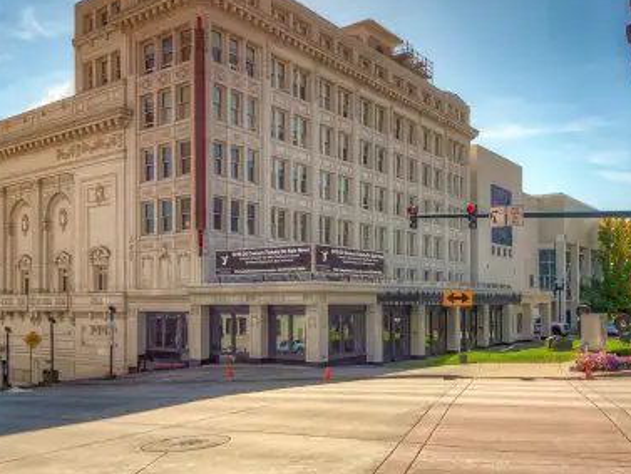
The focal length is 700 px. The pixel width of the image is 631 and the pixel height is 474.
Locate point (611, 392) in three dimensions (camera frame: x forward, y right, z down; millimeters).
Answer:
(20981, 8540, 4503)

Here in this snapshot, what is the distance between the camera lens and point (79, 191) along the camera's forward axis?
49.8 metres

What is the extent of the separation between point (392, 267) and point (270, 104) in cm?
2007

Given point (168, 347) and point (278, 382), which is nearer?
point (278, 382)

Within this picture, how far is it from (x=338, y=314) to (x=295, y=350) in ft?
11.8

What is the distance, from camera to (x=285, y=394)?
23690mm

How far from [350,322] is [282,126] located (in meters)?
14.9

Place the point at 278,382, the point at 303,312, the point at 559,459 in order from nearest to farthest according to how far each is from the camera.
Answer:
the point at 559,459 → the point at 278,382 → the point at 303,312

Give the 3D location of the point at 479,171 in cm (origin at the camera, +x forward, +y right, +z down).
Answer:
(7546, 1729, -694)

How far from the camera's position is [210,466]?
12.2 m

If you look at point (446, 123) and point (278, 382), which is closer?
point (278, 382)

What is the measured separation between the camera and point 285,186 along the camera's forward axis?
48599 millimetres

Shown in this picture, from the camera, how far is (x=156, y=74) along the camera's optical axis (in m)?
45.0

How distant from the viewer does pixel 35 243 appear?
2123 inches

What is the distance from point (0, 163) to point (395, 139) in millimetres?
34102

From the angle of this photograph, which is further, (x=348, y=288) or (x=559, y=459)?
(x=348, y=288)

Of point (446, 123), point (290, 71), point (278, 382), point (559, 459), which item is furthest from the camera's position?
point (446, 123)

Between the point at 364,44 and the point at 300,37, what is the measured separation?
36.9 ft

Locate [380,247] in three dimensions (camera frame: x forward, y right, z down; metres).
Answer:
(59.63, 5.46, 0.84)

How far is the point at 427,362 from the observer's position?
38205 mm

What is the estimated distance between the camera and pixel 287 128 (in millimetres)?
49063

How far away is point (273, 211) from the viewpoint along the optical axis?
47.6 metres

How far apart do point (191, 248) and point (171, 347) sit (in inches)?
274
